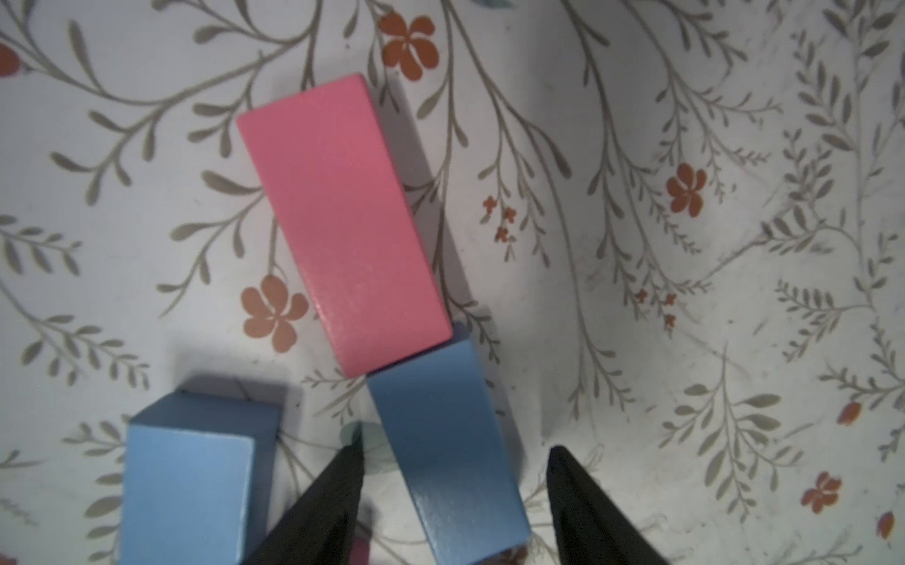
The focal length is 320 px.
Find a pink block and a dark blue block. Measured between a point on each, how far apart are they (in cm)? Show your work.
Pink block: pixel (343, 220), depth ≈ 7.1 cm
Dark blue block: pixel (446, 455), depth ≈ 8.3 cm
Difference in the image plane ≈ 6.0 cm
Depth difference = 8.3 - 7.1 = 1.2 cm
Straight-line distance = √(difference in the image plane² + depth difference²) = √(6.0² + 1.2²) = 6.1 cm
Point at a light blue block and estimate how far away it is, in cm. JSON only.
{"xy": [186, 488], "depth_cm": 7.6}
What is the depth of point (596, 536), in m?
0.064
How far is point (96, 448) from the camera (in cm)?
8.7
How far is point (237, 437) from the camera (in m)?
0.076
